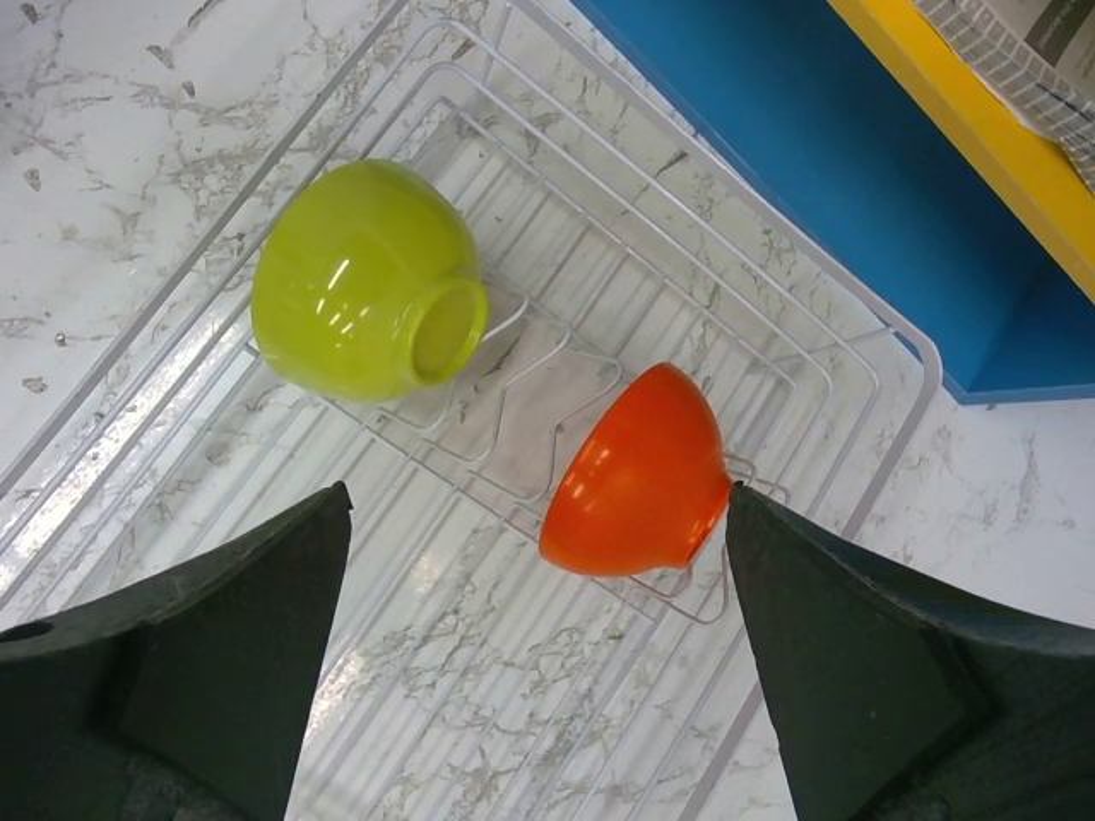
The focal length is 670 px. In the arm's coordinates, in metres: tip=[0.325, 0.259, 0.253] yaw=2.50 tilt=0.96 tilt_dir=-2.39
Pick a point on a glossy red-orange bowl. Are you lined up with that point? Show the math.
Glossy red-orange bowl: pixel (640, 500)
Spot straight below the gripper: (437, 480)
Offset right in the image ≈ 0.074 m
Offset up in the image ≈ -0.006 m
Image right, in the arm's axes = (cos(yaw), sin(yaw)) = (cos(2.50), sin(2.50)) = (-0.801, 0.598)
Image up, in the arm's axes = (-sin(yaw), cos(yaw)) = (-0.598, -0.801)
Move = offset right × image right + offset up × image up = 0.074 × (-0.801, 0.598) + (-0.006) × (-0.598, -0.801) = (-0.056, 0.049) m
New position = tip + move = (0.325, 0.259) + (-0.056, 0.049) = (0.269, 0.308) m
Distance to move = √((-0.056)² + 0.049²) = 0.074 m
Lined up (within 0.02 m)? 0.074 ≥ 0.02, so no
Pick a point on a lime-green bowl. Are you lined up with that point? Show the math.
Lime-green bowl: pixel (370, 308)
Spot straight below the gripper: (437, 480)
Offset right in the image ≈ -0.036 m
Offset up in the image ≈ 0.070 m
Image right, in the arm's axes = (cos(yaw), sin(yaw)) = (cos(2.50), sin(2.50)) = (-0.801, 0.598)
Image up, in the arm's axes = (-sin(yaw), cos(yaw)) = (-0.598, -0.801)
Move = offset right × image right + offset up × image up = -0.036 × (-0.801, 0.598) + 0.070 × (-0.598, -0.801) = (-0.013, -0.078) m
New position = tip + move = (0.325, 0.259) + (-0.013, -0.078) = (0.312, 0.181) m
Distance to move = √((-0.013)² + (-0.078)²) = 0.079 m
Lined up (within 0.02 m)? 0.079 ≥ 0.02, so no
